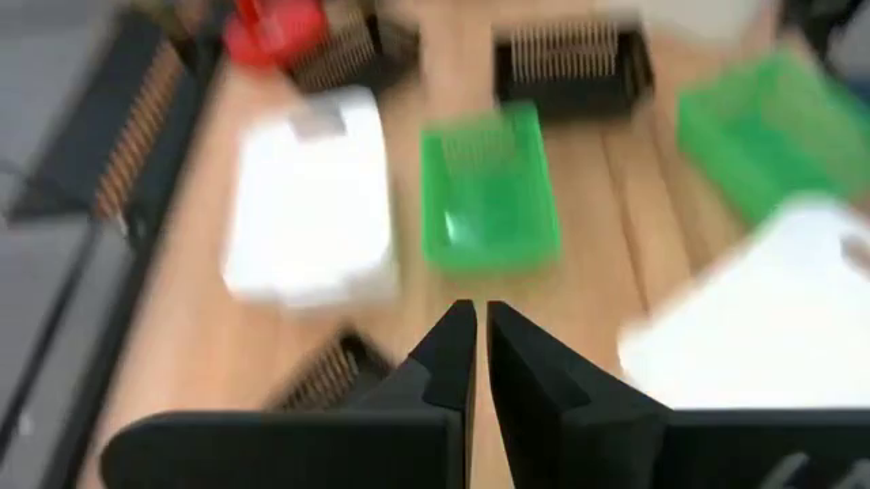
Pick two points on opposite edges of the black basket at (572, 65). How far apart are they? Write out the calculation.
Actual size ~ 16.0 cm
Edges: (494, 72), (651, 66)
Apparent size = sqrt((651 - 494)**2 + (72 - 66)**2) = 157 px
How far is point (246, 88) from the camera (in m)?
0.612
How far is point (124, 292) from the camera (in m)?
0.455
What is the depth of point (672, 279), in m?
0.390
